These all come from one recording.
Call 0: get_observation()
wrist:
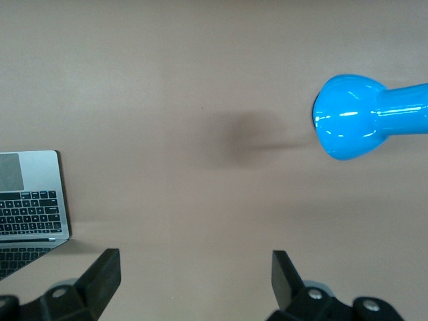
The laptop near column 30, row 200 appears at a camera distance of 584 millimetres.
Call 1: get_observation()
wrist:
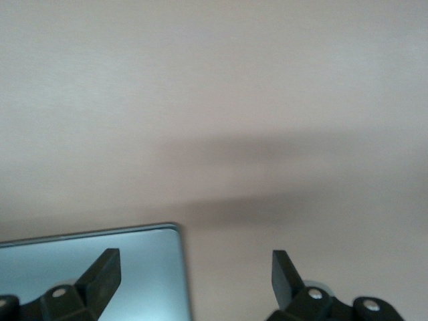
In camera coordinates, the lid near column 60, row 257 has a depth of 281 millimetres.
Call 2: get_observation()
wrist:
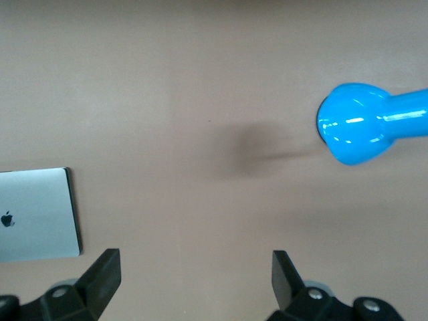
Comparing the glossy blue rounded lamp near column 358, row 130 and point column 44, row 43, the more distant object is point column 44, row 43.
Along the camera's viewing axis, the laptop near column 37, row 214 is 589 millimetres out.
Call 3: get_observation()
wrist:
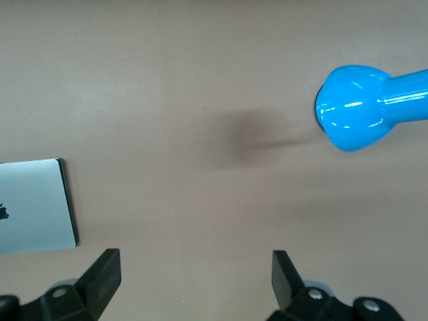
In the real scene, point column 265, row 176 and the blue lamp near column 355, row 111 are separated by 284 millimetres, point to point.
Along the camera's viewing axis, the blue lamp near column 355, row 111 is 324 millimetres out.
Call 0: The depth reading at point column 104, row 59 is 543 millimetres.
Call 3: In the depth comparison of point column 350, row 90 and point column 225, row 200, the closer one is point column 350, row 90.
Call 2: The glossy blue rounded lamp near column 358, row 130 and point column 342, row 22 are 348 millimetres apart.
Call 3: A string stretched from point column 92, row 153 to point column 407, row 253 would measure 774 millimetres.
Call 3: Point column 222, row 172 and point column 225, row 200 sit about 67 millimetres from each other.
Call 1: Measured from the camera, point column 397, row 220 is 322 millimetres away.
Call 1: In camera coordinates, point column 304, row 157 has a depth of 296 millimetres.
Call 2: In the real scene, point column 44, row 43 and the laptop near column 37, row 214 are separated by 382 millimetres, point to point.
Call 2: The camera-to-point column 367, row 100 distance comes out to 329 millimetres.
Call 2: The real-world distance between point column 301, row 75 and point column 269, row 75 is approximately 71 millimetres.
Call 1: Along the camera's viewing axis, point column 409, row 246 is 330 millimetres out.
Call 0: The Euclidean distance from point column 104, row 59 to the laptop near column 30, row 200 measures 360 millimetres.
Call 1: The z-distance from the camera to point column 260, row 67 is 274 millimetres.
